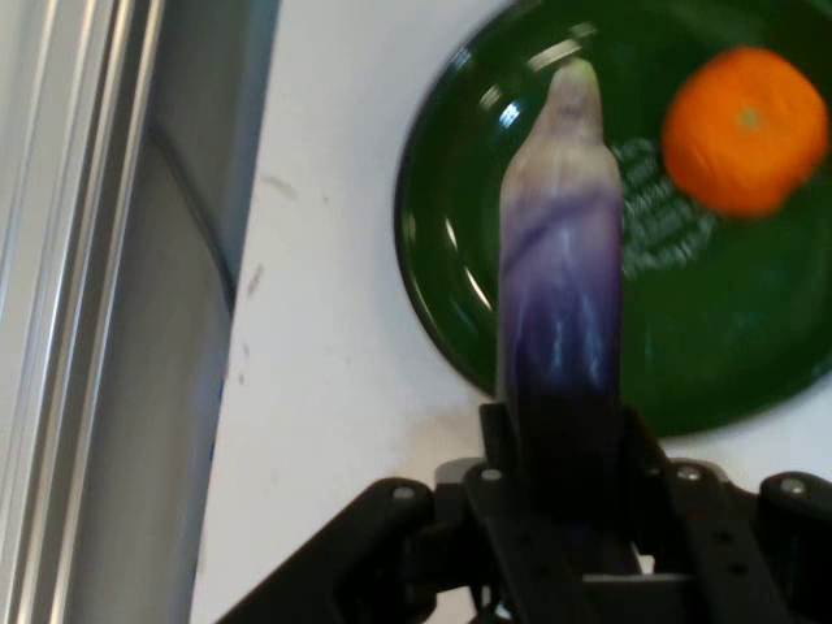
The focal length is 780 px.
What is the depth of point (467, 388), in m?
0.392
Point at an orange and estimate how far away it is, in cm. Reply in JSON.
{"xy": [746, 124], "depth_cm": 31.6}
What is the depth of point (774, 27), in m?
0.348
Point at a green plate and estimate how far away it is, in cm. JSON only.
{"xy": [729, 298], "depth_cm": 35.6}
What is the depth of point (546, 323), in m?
0.157
